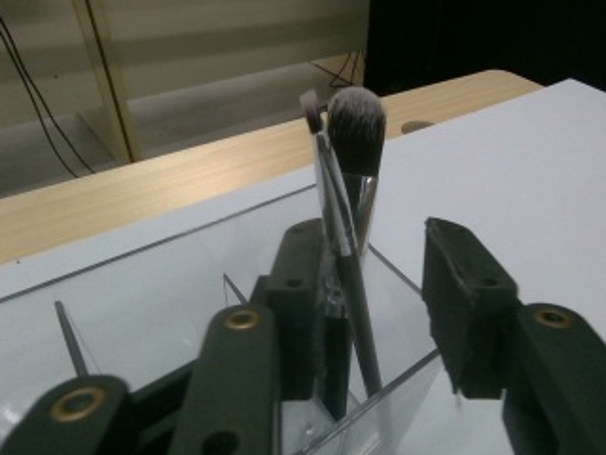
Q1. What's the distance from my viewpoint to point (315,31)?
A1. 1575 millimetres

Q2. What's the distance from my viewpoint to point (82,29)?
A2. 1113 millimetres

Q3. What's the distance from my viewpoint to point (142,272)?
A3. 110 millimetres

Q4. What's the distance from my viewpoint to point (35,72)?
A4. 1100 millimetres

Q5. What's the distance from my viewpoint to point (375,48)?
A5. 1258 millimetres

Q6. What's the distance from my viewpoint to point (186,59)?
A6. 1341 millimetres

